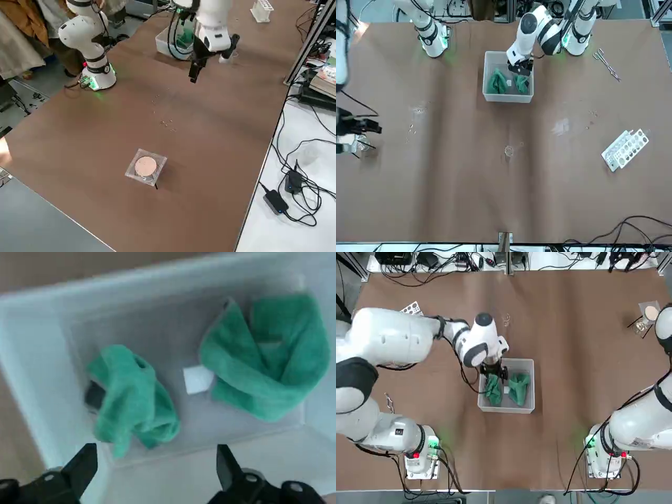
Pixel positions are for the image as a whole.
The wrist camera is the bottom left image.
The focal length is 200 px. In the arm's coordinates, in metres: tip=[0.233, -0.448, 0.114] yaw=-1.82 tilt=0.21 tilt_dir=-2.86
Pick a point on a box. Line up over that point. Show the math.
Box: pixel (173, 459)
Spot straight below the gripper: (155, 410)
Gap right in the image ≈ 0.024 m
Gap up in the image ≈ -0.102 m
Image right, in the arm's axes = (cos(yaw), sin(yaw)) = (cos(-1.82), sin(-1.82)) = (-0.247, -0.969)
Image up, in the arm's axes = (-sin(yaw), cos(yaw)) = (0.969, -0.247)
Move = gap right · image right + gap up · image up = 0.024 · (-0.247, -0.969) + (-0.102) · (0.969, -0.247) = (-0.105, 0.002) m
Goal = tip + move = (0.233, -0.448) + (-0.105, 0.002) = (0.128, -0.446) m
Distance to move = √((-0.105)² + 0.002²) = 0.105 m
Lined up before the move (within 0.02 m)? 0.105 ≥ 0.02, so no
